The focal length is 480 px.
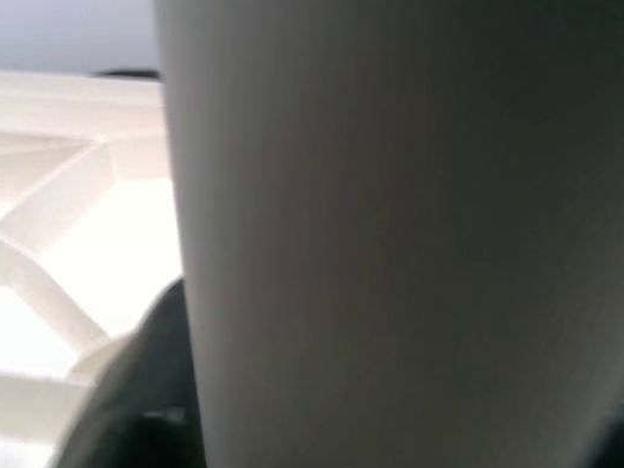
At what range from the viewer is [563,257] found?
0.051 metres

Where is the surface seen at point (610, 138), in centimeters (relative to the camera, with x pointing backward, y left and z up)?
(-4.5, -2.8, 0.9)

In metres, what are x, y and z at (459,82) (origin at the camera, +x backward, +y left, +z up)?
(-0.043, -0.013, 0.014)

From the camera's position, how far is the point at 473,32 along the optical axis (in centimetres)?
4.1

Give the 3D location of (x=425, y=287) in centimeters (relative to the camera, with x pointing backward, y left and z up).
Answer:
(-5.3, -1.2, -0.6)

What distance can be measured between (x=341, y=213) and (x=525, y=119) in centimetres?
2.0

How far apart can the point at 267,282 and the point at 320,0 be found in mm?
31

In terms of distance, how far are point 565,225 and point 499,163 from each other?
0.40 inches

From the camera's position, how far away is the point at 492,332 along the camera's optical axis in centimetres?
5.5

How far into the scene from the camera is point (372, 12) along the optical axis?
0.138 ft

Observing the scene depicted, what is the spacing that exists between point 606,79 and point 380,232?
0.081ft

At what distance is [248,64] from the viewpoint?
0.047 m

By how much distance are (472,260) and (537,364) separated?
0.71 inches

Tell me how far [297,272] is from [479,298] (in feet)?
0.066

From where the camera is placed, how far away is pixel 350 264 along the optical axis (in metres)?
0.053

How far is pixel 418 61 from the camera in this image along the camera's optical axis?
0.141 ft

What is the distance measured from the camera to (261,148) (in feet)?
0.164

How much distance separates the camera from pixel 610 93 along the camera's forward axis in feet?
0.143
